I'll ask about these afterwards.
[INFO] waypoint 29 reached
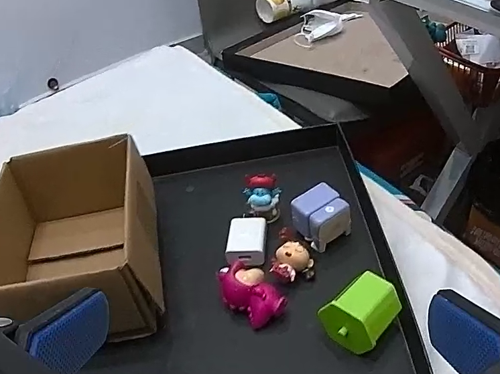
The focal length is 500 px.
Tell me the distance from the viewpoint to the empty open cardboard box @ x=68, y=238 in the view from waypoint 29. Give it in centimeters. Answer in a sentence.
The empty open cardboard box @ x=68, y=238 in the view from waypoint 29 sits about 52.7 centimetres away.
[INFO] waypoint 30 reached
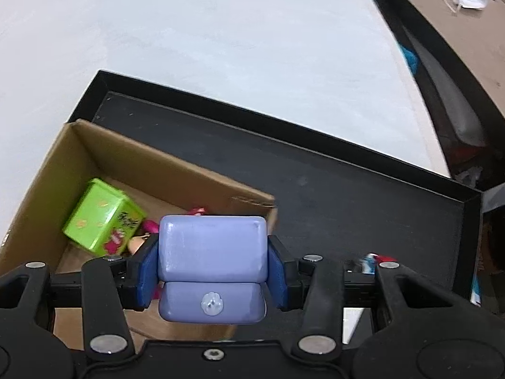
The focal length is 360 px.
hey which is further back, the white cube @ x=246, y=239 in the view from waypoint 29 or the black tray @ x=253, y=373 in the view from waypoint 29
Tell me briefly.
The white cube, I'd say.
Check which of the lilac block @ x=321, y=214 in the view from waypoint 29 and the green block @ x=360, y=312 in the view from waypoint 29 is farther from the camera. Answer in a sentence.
The lilac block is further away.
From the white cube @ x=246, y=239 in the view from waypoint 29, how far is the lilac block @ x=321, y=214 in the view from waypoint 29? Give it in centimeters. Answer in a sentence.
They're about 7.7 centimetres apart.
